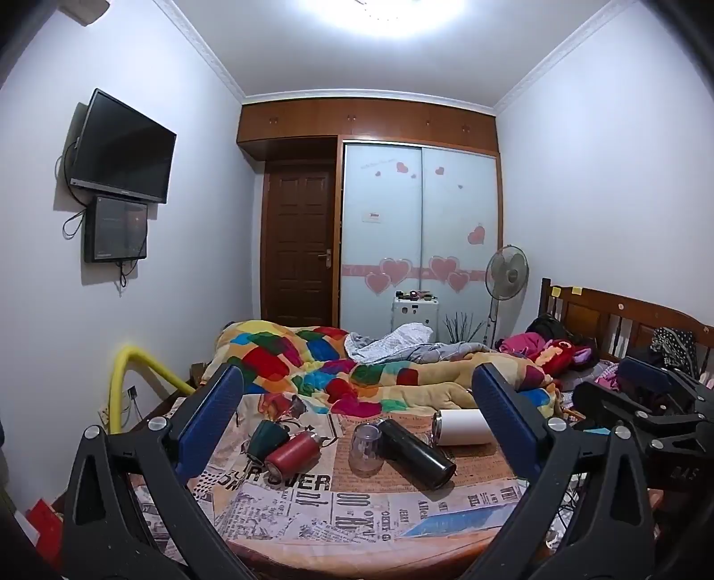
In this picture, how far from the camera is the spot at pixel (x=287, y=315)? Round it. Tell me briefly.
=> Roughly 310 cm from the viewpoint.
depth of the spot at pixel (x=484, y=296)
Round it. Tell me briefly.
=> That's 240 cm.
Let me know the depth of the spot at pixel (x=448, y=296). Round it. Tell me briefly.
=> I'd estimate 241 cm.
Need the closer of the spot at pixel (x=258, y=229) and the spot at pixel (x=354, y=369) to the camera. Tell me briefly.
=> The nearer one is the spot at pixel (x=354, y=369).
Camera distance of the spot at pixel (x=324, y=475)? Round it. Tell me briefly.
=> Somewhere near 44 cm.
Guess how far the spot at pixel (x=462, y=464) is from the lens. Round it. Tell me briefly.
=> It's roughly 46 cm from the lens.
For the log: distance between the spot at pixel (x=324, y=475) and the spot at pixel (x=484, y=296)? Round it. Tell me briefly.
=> I'd say 234 cm.
